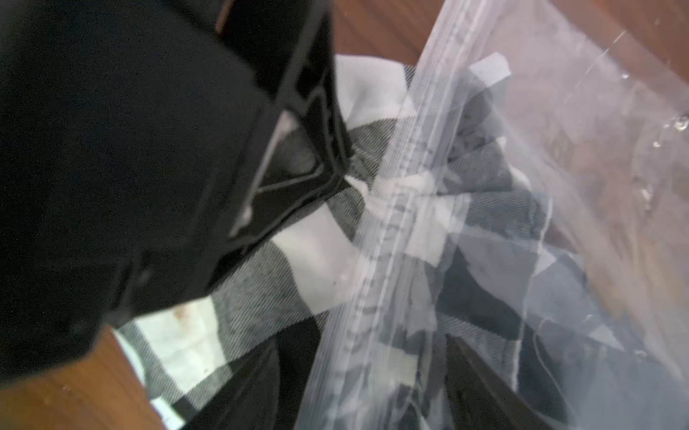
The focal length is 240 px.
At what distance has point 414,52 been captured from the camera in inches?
6.77

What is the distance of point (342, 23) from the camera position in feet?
0.55

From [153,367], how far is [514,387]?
19.6cm

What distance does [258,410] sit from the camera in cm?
8.9

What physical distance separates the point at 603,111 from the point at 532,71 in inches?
2.96

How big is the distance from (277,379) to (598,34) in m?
0.34

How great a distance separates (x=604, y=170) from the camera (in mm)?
195

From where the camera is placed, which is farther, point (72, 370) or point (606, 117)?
point (606, 117)

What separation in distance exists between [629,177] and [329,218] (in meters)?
0.26

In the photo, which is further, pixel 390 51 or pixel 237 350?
pixel 390 51

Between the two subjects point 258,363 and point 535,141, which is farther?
point 535,141

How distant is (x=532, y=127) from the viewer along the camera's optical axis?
17.9cm

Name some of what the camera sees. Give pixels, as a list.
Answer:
- shirt (313, 253)

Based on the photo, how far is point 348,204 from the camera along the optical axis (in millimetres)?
134

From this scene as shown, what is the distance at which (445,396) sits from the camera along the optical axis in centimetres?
12.8

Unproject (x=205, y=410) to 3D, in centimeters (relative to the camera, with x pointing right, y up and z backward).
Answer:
(-3.9, -5.0, -6.6)

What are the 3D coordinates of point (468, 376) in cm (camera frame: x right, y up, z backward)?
(3.7, -4.7, -7.4)

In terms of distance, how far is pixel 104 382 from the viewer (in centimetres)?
12.8
